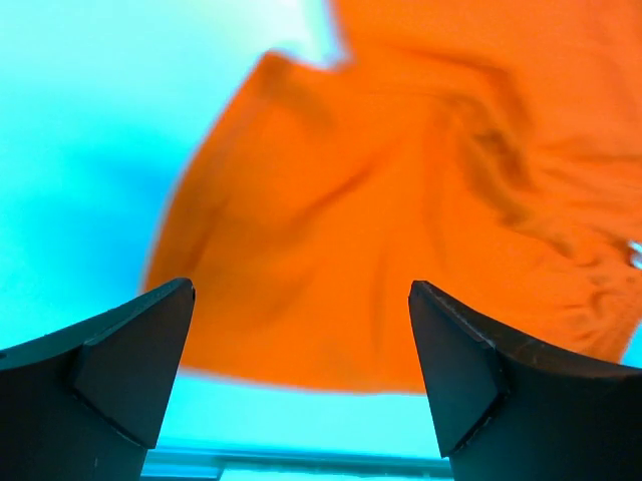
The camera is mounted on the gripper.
The camera depth at the spot at 523,143 is 317 mm.
Looking through the camera, the shorts @ 401,200 are about 311 mm away.
In this image, the depth of the spot at 145,118 is roughly 244 mm.
The offset in depth of the spot at 517,54 relative to the spot at 84,466 is 202 mm.
